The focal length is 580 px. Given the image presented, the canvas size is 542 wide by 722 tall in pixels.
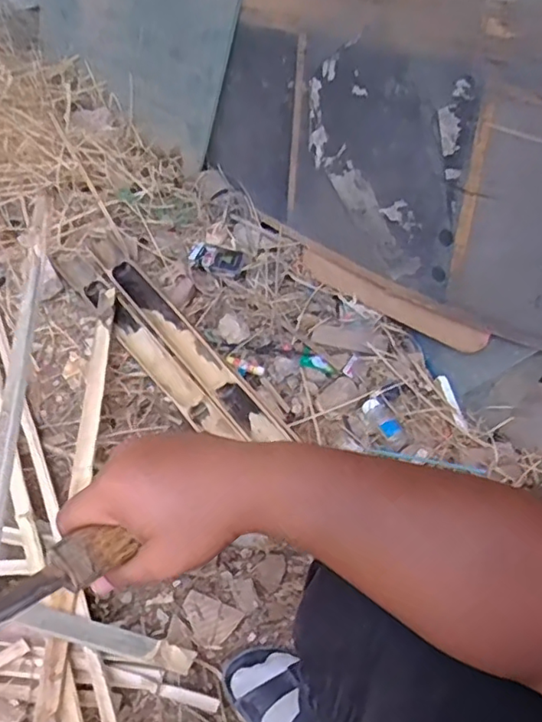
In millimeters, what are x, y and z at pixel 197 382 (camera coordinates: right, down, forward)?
(-127, 40, 1036)

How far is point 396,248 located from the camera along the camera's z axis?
101.1 cm

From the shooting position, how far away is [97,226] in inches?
51.31

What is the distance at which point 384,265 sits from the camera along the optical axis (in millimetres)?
1053

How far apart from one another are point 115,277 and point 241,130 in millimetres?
443

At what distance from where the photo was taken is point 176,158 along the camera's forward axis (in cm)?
148.9

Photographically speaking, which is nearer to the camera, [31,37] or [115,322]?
[115,322]

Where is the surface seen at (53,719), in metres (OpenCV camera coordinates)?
(-0.249, 0.411, 0.653)

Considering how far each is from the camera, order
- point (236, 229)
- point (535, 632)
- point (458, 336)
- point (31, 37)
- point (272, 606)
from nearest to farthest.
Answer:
point (535, 632) < point (272, 606) < point (458, 336) < point (236, 229) < point (31, 37)

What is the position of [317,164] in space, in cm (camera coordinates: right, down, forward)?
(8.9, -36.7, 112.6)

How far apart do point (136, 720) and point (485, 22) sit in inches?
39.05

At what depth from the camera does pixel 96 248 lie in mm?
1258

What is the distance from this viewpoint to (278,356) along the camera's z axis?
110.0 centimetres

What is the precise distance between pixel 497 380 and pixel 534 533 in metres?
0.711

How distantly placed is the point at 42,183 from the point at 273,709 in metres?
1.198

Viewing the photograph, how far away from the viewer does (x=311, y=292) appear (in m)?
1.184

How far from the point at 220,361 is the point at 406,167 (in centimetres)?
45.0

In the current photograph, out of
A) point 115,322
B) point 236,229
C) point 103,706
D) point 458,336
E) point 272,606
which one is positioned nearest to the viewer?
point 103,706

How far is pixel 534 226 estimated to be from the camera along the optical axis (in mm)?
809

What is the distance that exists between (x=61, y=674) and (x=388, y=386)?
0.671 m

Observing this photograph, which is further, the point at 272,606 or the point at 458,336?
the point at 458,336

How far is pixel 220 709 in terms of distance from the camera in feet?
2.336

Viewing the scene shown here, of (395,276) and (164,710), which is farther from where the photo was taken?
(395,276)
